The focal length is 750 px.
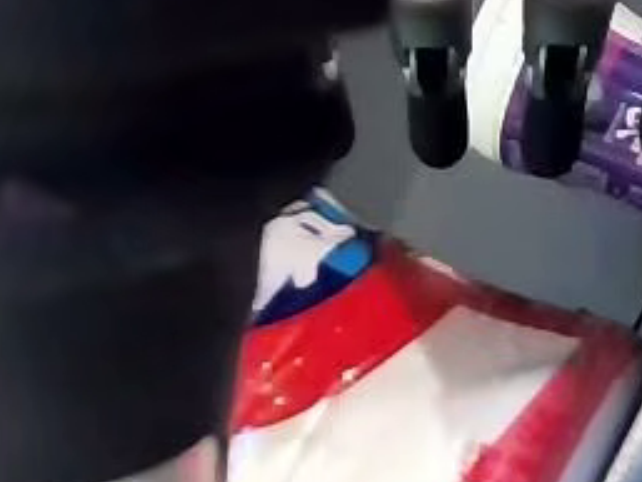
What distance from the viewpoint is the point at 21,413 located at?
0.061m

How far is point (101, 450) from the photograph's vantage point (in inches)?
2.54

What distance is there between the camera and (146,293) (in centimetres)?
5.9

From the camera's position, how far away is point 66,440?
0.063 m

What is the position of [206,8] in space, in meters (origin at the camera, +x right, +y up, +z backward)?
(-0.007, 0.015, -0.051)

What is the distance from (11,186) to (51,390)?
0.057ft

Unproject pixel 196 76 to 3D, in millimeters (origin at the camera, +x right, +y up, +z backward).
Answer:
(-8, 11, -53)

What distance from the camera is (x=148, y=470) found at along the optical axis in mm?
68

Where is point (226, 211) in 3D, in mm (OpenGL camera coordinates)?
(-7, 2, -58)

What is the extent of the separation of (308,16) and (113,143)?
0.016 meters

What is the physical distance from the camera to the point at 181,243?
0.190 ft

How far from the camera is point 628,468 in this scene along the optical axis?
0.092 meters

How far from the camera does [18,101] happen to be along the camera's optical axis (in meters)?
0.049

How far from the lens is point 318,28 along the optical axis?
0.057 m
